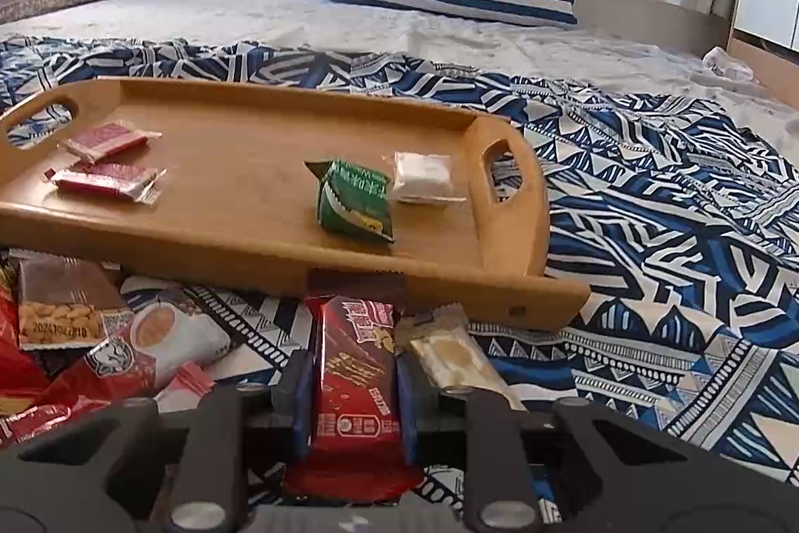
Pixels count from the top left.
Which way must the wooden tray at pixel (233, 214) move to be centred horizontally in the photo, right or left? right
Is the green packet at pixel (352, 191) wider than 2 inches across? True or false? false
